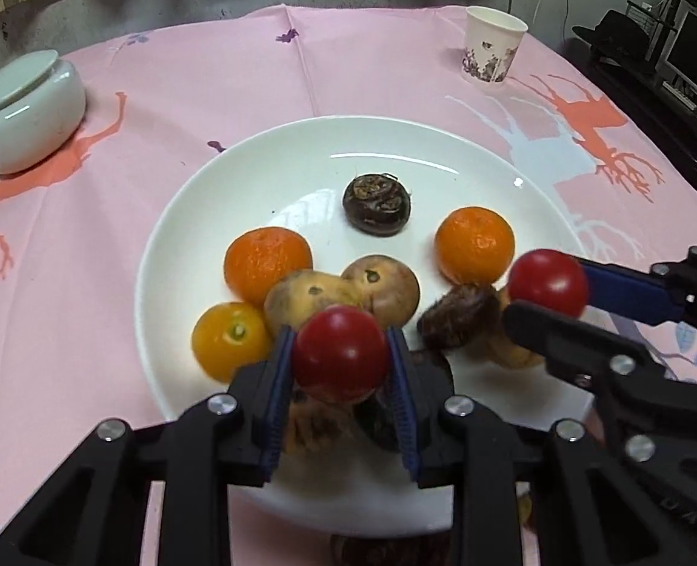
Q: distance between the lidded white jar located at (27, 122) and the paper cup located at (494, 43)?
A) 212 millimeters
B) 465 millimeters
B)
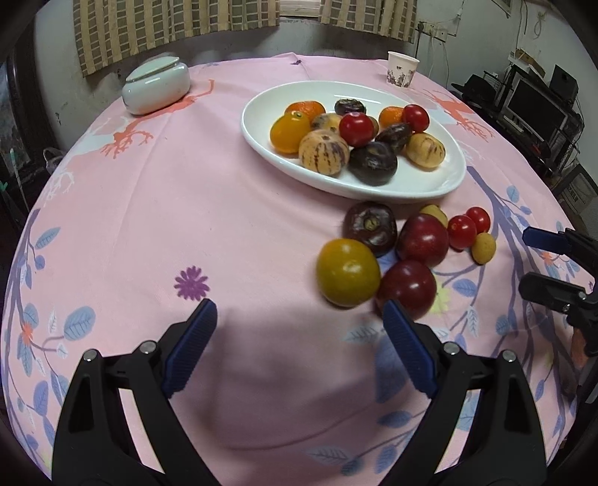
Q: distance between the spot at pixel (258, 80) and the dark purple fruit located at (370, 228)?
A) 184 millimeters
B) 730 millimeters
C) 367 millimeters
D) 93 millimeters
C)
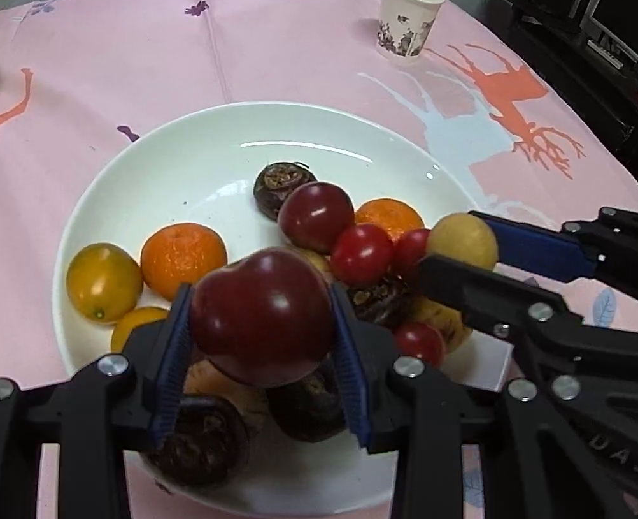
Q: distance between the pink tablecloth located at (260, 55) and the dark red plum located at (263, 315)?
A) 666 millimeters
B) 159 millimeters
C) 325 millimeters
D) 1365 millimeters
C)
